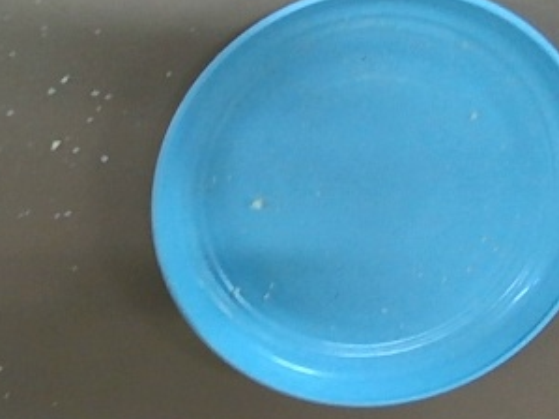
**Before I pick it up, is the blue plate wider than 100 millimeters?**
yes

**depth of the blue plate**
Estimated at 334 millimeters.

